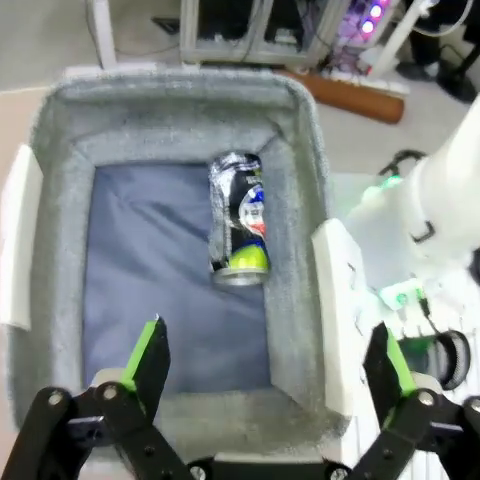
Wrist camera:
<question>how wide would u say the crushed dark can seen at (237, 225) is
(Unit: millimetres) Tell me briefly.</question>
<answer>About 42 millimeters across.</answer>
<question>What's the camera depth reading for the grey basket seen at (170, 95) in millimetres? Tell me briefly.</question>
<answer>287 millimeters or so.</answer>
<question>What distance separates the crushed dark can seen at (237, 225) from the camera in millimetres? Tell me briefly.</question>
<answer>It's about 293 millimeters away.</answer>
